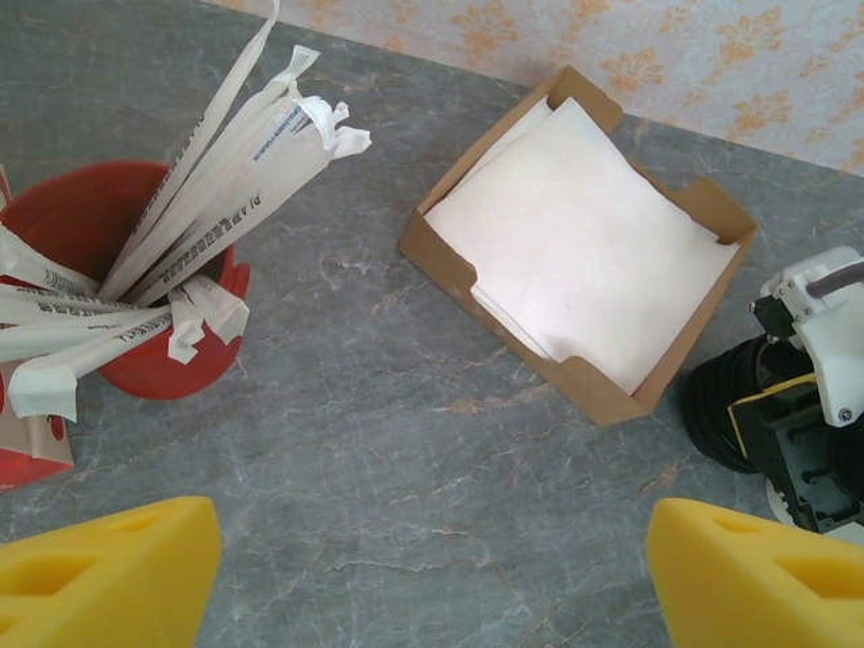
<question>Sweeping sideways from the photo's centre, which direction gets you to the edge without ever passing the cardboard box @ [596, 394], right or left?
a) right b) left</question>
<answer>b)</answer>
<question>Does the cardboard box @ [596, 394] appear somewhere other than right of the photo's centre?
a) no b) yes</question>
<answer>a)</answer>
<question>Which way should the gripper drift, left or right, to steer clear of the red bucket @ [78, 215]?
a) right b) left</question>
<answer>a)</answer>
